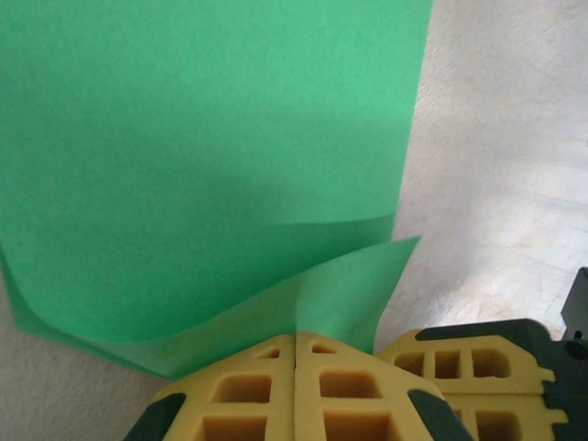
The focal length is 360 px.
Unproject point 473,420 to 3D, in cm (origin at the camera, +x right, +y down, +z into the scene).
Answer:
(4.8, 5.3, 9.2)

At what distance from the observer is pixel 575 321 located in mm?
119

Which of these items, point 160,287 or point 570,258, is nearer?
point 160,287

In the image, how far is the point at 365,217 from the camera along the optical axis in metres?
0.108

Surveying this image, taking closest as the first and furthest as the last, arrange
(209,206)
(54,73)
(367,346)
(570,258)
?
(54,73) → (209,206) → (367,346) → (570,258)

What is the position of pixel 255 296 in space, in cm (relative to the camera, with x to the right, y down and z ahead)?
(-0.9, 1.9, 8.9)

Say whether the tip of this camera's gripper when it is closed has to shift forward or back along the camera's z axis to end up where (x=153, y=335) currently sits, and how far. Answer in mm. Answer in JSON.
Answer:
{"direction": "back", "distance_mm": 19}

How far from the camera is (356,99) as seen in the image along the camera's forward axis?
3.62 inches

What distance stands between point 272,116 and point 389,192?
51 mm

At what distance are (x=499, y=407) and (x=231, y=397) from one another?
70mm

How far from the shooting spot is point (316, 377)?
0.069 metres

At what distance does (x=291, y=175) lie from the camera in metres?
0.085

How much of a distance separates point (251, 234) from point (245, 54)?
0.125ft

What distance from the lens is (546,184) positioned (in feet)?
0.689

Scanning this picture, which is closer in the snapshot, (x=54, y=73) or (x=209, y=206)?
(x=54, y=73)

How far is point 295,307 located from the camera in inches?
3.81

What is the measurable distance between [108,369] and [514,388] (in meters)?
0.100

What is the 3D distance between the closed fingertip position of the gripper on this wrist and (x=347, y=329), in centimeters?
2.6

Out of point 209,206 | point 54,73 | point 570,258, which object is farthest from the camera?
point 570,258

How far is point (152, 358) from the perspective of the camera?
0.245 feet

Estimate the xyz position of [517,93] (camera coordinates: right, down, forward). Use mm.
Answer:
(98, -54, 153)

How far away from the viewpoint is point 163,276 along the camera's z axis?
0.072 meters

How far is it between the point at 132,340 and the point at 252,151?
0.151 feet

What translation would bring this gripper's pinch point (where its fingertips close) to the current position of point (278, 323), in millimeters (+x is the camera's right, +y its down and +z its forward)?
(-4, -6, 0)

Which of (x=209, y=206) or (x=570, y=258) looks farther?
(x=570, y=258)

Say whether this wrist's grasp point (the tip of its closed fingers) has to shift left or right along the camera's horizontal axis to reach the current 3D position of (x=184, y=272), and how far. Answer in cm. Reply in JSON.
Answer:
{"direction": "left", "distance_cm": 2.3}
